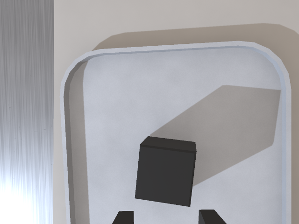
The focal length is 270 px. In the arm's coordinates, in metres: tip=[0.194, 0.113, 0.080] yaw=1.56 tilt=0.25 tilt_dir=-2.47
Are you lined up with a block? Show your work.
Block: at (166, 170)
Spot straight below the gripper: (174, 172)
Offset right in the picture ≈ -0.006 m
Offset up in the picture ≈ 0.002 m
Picture right, in the arm's axes = (cos(yaw), sin(yaw)) = (cos(1.56), sin(1.56)) = (0.011, 1.000)
Picture up, in the arm's axes = (-sin(yaw), cos(yaw)) = (-1.000, 0.011)
Move = offset right × picture right + offset up × picture up = -0.006 × (0.011, 1.000) + 0.002 × (-1.000, 0.011) = (-0.002, -0.006) m
Goal = tip + move = (0.194, 0.113) + (-0.002, -0.006) = (0.192, 0.107) m
Length of the move = √((-0.002)² + (-0.006)²) = 0.006 m
Lined up (within 0.02 m)? 0.006 < 0.02, so yes
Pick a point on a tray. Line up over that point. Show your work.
Tray: at (181, 105)
Spot straight below the gripper: (174, 172)
Offset right in the picture ≈ 0.004 m
Offset up in the picture ≈ 0.052 m
Picture right, in the arm's axes = (cos(yaw), sin(yaw)) = (cos(1.56), sin(1.56)) = (0.011, 1.000)
Picture up, in the arm's axes = (-sin(yaw), cos(yaw)) = (-1.000, 0.011)
Move = offset right × picture right + offset up × picture up = 0.004 × (0.011, 1.000) + 0.052 × (-1.000, 0.011) = (-0.052, 0.005) m
Goal = tip + move = (0.194, 0.113) + (-0.052, 0.005) = (0.142, 0.118) m
Length of the move = √((-0.052)² + 0.005²) = 0.052 m
Lined up before moving (within 0.02 m)? 0.052 ≥ 0.02, so no
